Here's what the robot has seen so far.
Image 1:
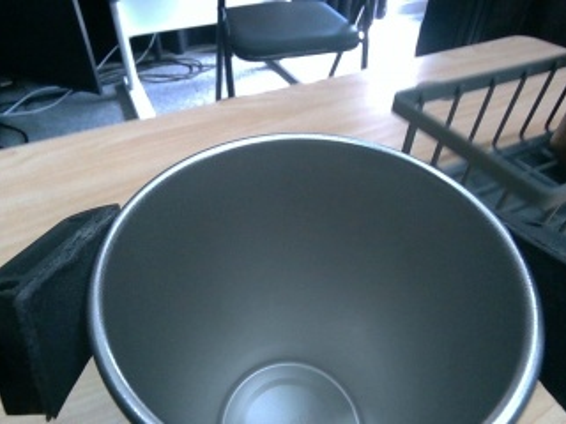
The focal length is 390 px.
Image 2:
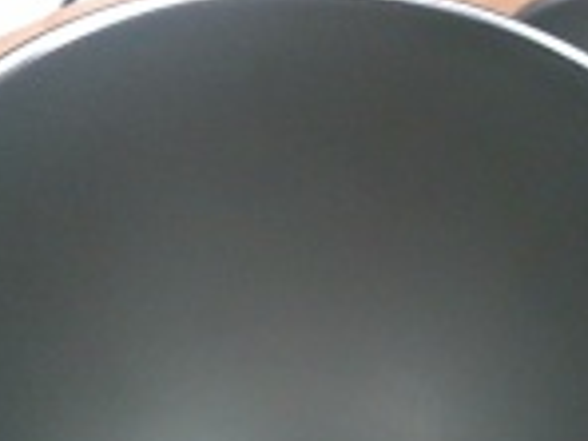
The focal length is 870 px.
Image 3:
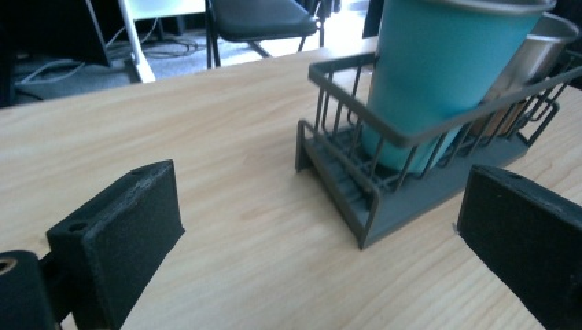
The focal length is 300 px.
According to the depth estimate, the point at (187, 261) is 20.4cm from the camera.
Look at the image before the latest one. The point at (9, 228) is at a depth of 9.0cm.
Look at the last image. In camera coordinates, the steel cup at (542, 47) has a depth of 19.7cm.
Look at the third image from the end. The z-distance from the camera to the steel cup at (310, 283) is 11.6cm.
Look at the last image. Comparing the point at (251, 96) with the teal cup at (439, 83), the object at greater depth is the point at (251, 96).
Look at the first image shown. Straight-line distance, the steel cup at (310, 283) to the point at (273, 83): 180.3cm.
